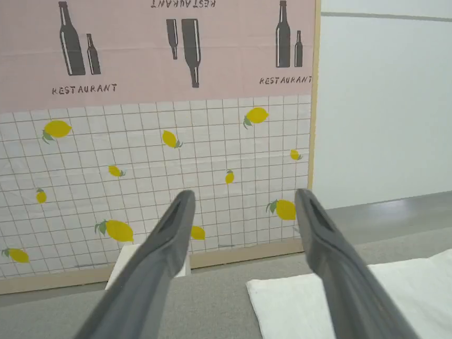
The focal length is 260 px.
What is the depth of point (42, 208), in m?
0.815
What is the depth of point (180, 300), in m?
0.379
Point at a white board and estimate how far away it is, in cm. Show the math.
Pixel: (419, 76)
Opposite edges: (416, 195), (424, 20)
Span in the image = sqrt((424 - 416)^2 + (195 - 20)^2) = 175 px
Real span: about 78.3 cm
Distance = focal length * real span / span in the image = 260 * 78.3 / 175 = 116.3 cm
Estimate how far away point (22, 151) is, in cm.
74.4
